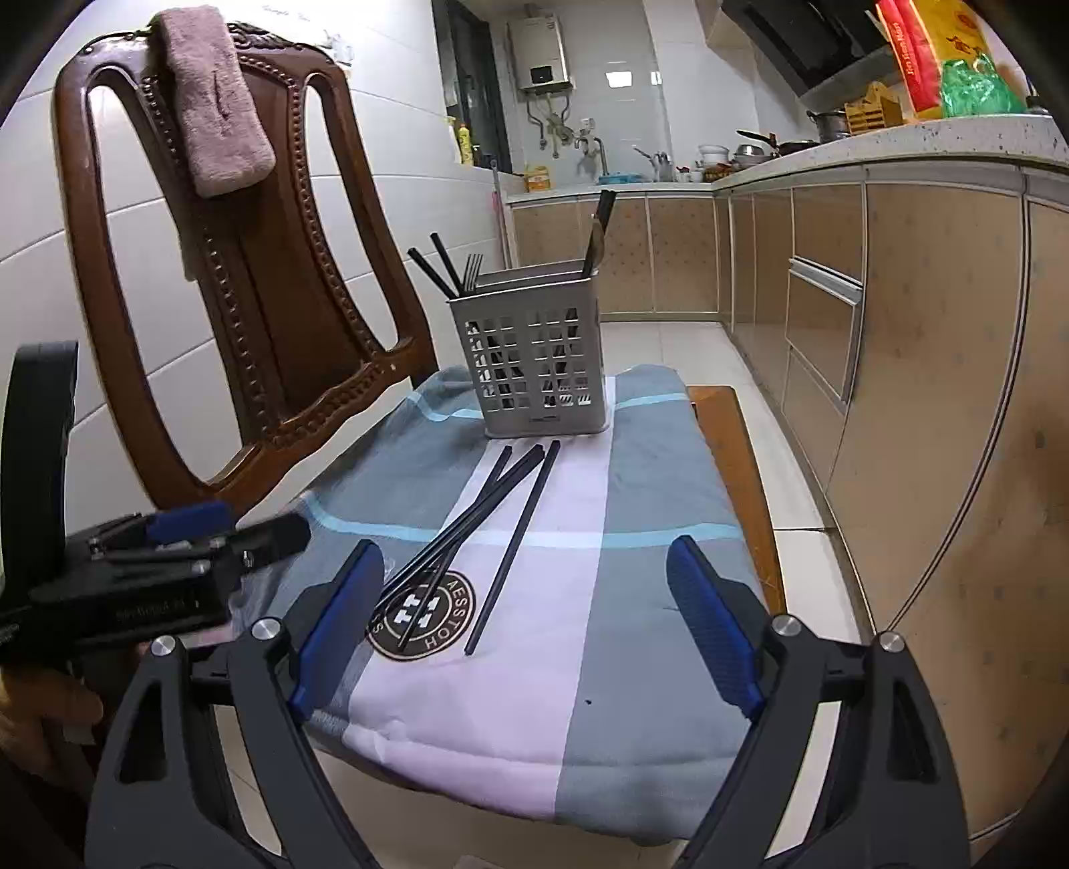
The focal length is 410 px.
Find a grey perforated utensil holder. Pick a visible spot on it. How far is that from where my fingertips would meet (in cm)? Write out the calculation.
Where the fingertips would meet: at (533, 547), depth ≈ 12.9 cm
Grey perforated utensil holder: at (528, 333), depth ≈ 38.5 cm
Forward = object depth − fingertip depth = 38.5 − 12.9 = 25.6 cm
Right of the fingertips ≈ -0.2 cm
Down from the fingertips ≈ -13.3 cm
Distance = √(forward² + right² + down²) = √(25.6² + (-0.2)² + (-13.3)²) = 28.8 cm
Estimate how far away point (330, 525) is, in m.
0.35
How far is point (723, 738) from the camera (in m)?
0.13
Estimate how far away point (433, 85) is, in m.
1.21
